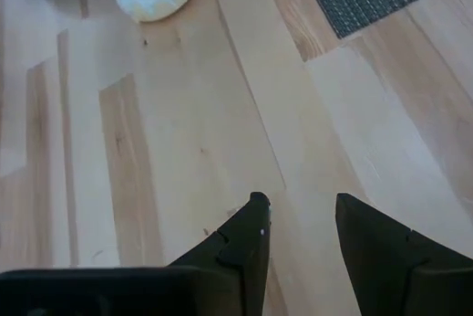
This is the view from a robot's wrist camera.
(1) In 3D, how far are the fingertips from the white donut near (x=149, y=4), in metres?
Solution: 0.229
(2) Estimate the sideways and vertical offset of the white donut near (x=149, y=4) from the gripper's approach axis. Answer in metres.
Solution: 0.116 to the left, then 0.086 up
